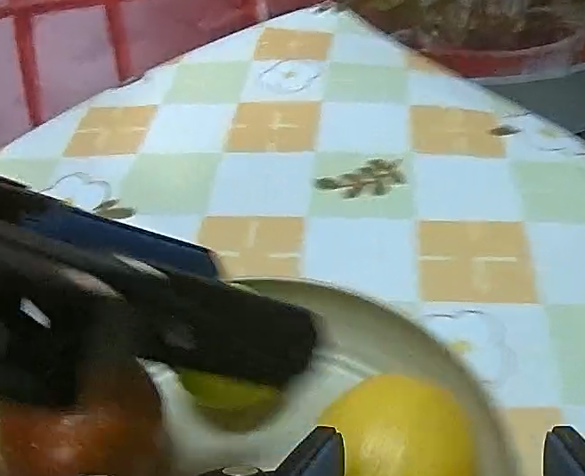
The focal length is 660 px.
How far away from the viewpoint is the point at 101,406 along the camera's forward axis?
0.655 ft

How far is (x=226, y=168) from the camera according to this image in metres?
0.368

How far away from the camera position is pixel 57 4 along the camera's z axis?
75.5cm

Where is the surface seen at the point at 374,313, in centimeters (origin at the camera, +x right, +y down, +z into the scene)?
(3.1, 2.8, 24.9)

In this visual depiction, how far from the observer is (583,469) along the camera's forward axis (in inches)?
3.91

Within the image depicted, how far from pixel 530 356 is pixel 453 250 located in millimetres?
68

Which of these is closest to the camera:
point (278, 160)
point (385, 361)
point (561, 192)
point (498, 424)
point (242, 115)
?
point (498, 424)

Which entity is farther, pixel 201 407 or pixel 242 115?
pixel 242 115

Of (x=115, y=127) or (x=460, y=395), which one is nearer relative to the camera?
(x=460, y=395)

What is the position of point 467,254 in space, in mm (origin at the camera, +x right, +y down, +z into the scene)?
(81, 7, 301)

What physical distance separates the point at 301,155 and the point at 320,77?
8.8cm

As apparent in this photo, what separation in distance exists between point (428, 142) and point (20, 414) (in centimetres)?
26.3

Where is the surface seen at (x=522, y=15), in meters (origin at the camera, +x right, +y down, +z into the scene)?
(0.318, -0.326, 0.880)

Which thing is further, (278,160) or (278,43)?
(278,43)

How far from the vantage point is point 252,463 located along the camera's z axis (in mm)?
231

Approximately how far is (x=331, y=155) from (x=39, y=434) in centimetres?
22.7

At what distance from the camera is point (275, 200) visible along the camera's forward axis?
0.344 meters

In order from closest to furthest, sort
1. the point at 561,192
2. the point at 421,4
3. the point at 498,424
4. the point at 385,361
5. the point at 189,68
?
1. the point at 498,424
2. the point at 385,361
3. the point at 561,192
4. the point at 189,68
5. the point at 421,4

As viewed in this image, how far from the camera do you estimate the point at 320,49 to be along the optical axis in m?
0.462

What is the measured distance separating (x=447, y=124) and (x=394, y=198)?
0.076 metres

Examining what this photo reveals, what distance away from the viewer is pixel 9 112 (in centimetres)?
82.7

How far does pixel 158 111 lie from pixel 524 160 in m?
0.229

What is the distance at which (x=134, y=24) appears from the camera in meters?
0.800
